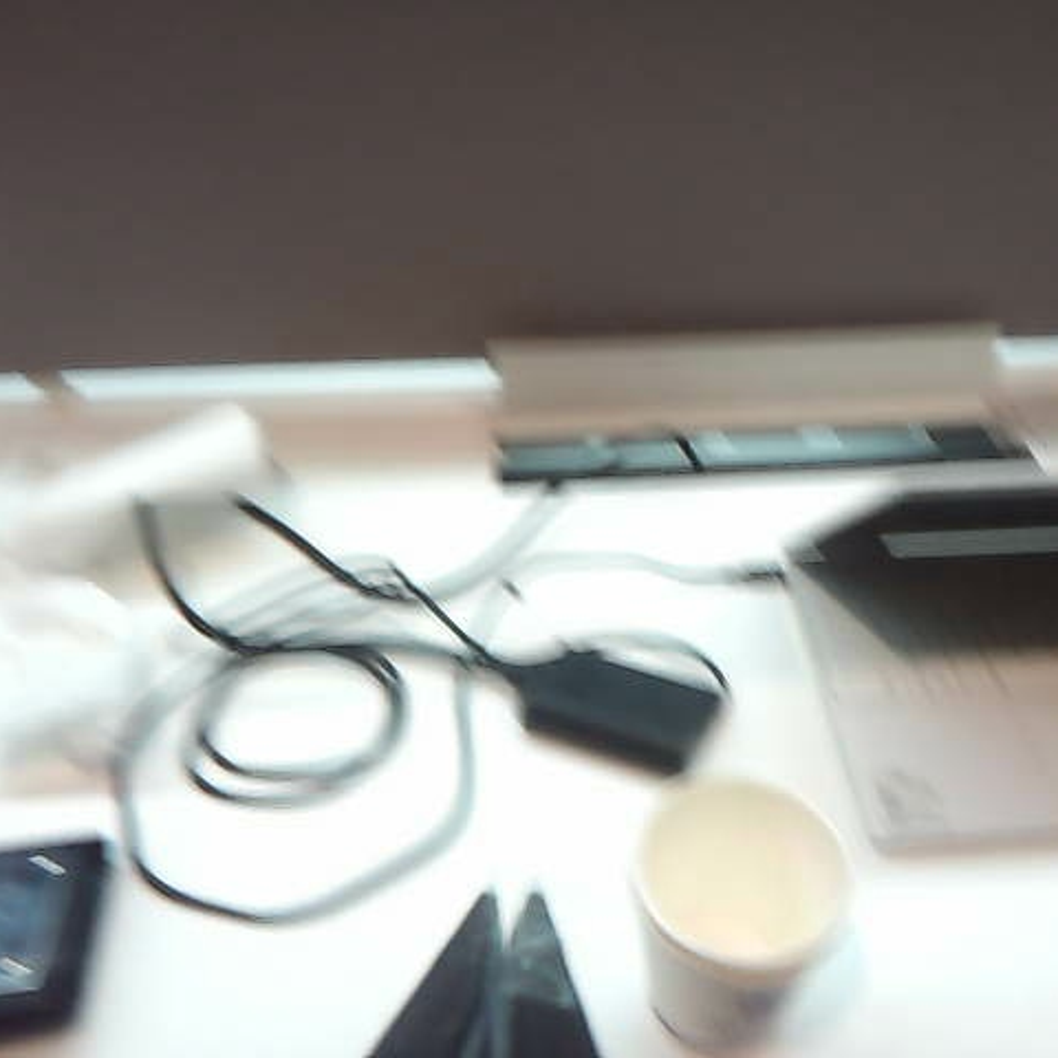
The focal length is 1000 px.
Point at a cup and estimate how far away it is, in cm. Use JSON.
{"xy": [741, 904], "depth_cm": 33.7}
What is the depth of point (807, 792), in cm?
47.5
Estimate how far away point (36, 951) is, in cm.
38.0
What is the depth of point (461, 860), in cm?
44.3
